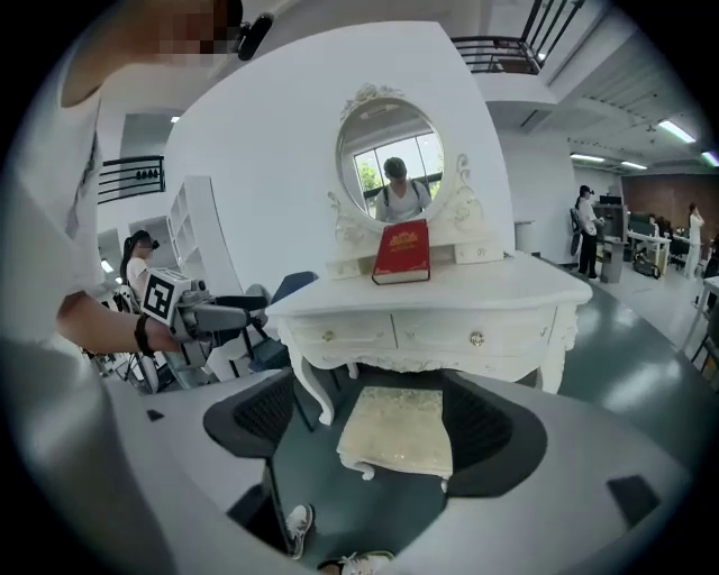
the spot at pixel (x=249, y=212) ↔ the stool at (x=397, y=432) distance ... 1455 mm.
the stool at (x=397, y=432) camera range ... 384 mm.
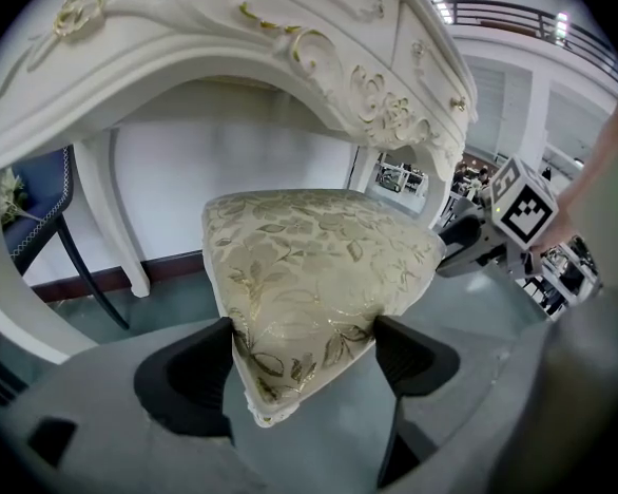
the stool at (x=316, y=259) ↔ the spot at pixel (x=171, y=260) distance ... 599 mm.
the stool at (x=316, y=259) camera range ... 122 mm.
